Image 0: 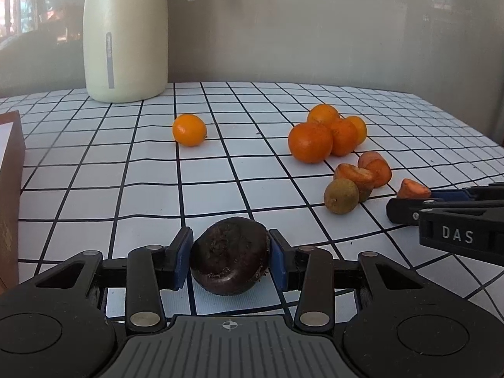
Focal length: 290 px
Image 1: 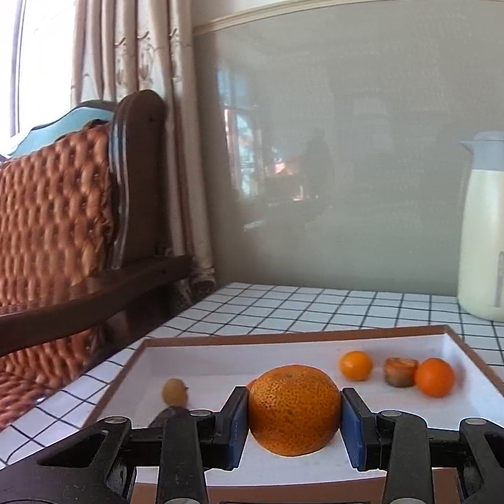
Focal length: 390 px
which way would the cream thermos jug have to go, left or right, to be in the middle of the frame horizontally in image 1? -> left
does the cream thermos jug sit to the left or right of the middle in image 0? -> left
